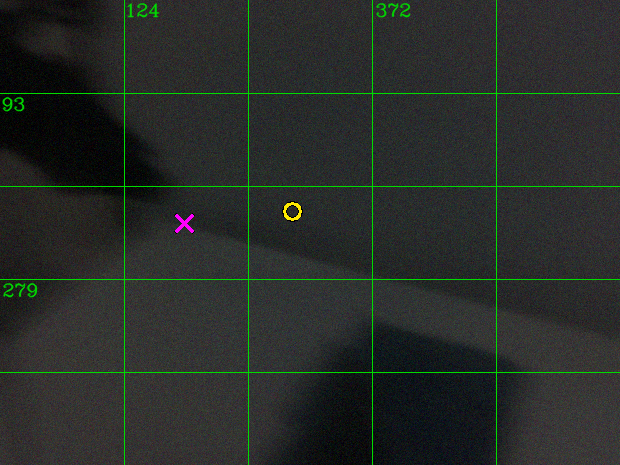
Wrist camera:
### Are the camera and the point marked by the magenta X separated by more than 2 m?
no

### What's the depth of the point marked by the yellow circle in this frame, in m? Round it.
about 1.07 m

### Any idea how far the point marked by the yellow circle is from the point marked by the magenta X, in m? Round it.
about 0.28 m

